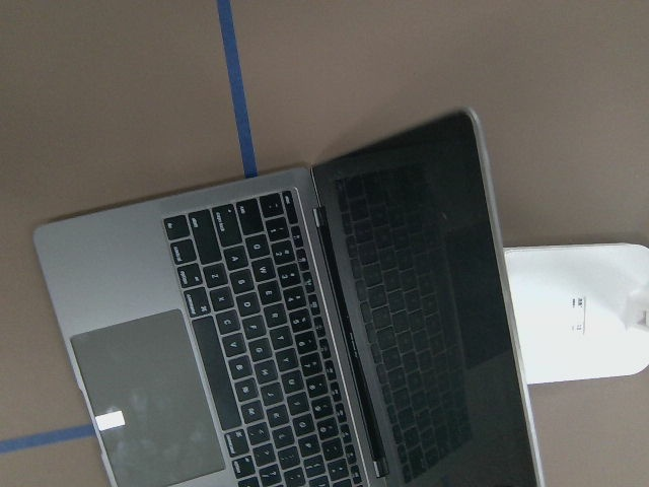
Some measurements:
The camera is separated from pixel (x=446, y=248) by 8.9 in.
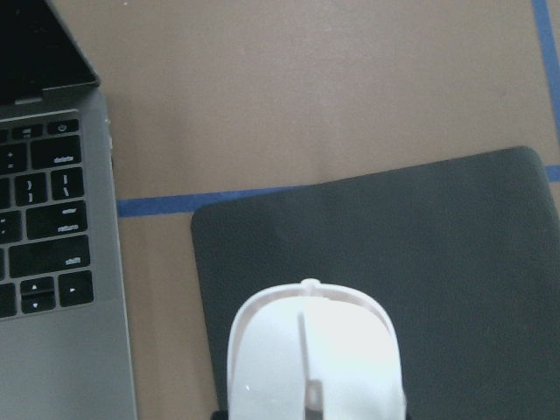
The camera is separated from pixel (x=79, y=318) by 8.1 in.
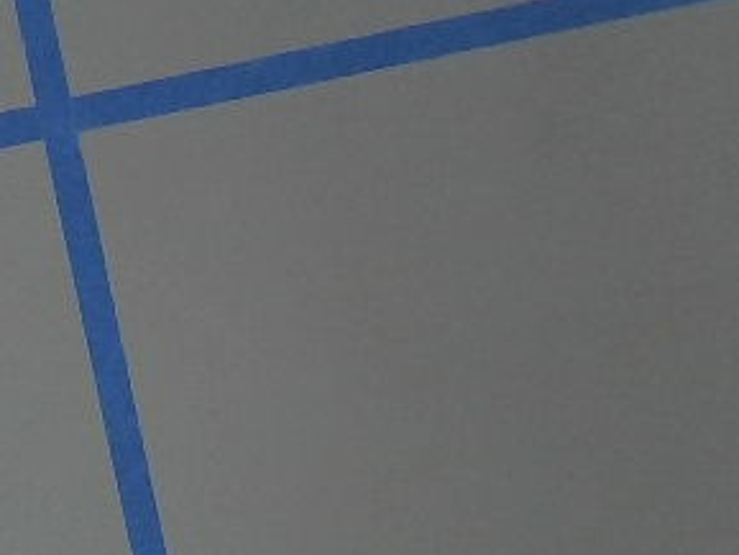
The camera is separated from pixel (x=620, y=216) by 14.0 in.
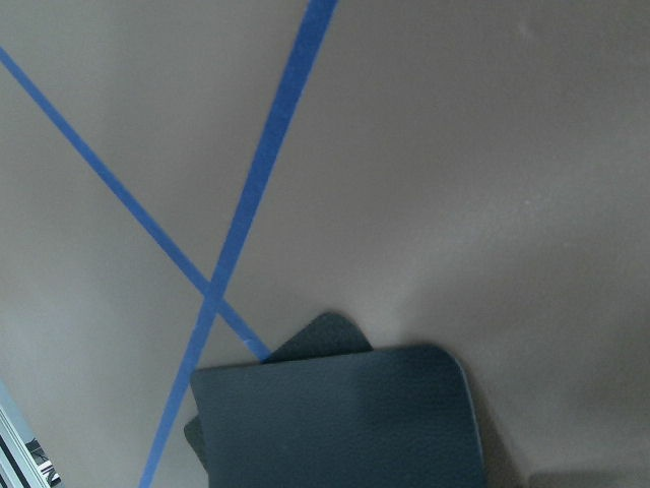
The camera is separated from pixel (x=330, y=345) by 7.4 in.
